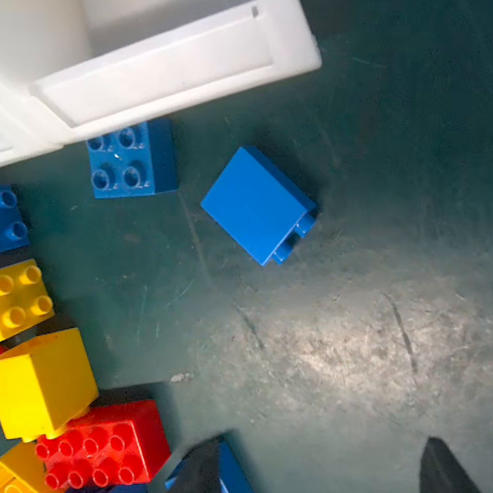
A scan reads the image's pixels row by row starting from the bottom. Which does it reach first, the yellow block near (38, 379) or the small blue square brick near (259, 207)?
The yellow block
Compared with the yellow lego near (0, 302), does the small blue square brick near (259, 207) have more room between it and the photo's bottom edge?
Yes
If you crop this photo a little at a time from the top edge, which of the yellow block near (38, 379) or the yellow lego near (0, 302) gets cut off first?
The yellow lego
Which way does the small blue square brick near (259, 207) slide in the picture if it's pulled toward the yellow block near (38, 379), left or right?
Left
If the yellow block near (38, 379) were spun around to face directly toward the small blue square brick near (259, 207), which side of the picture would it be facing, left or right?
Right
